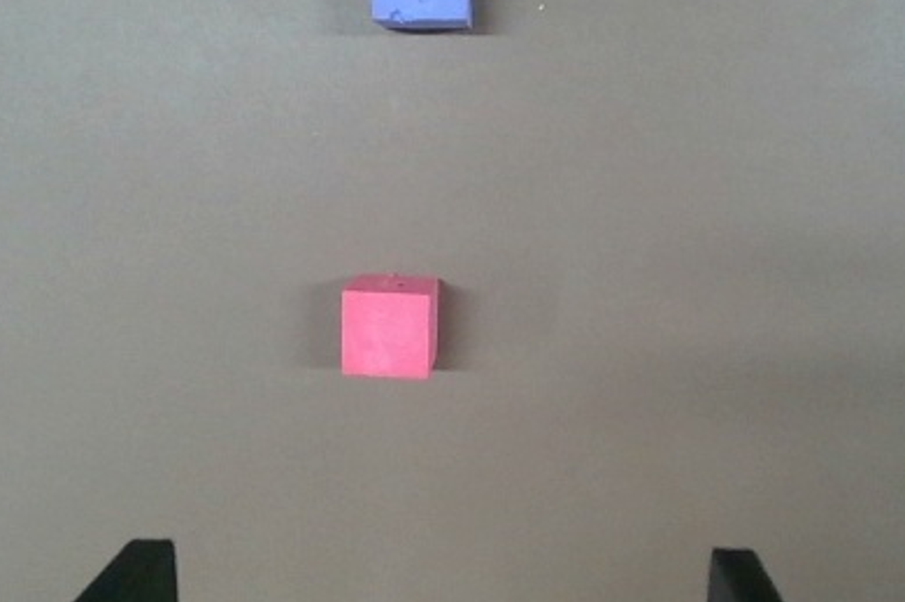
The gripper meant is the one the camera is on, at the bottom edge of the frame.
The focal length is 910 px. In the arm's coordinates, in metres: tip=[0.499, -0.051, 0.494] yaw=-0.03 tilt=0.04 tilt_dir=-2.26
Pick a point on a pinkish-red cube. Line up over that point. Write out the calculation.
Pinkish-red cube: at (387, 307)
Going straight down, the gripper lands at: (502, 264)
Offset right in the picture ≈ -0.076 m
Offset up in the picture ≈ -0.021 m
Picture right, in the arm's axes = (cos(yaw), sin(yaw)) = (cos(-0.03), sin(-0.03)) = (1.000, -0.030)
Picture up, in the arm's axes = (-sin(yaw), cos(yaw)) = (0.030, 1.000)
Move = offset right × picture right + offset up × picture up = -0.076 × (1.000, -0.030) + (-0.021) × (0.030, 1.000) = (-0.077, -0.019) m
New position = tip + move = (0.499, -0.051) + (-0.077, -0.019) = (0.422, -0.070) m
Distance to move = √((-0.077)² + (-0.019)²) = 0.079 m
Lined up to begin with (within 0.02 m)? 0.079 ≥ 0.02, so no
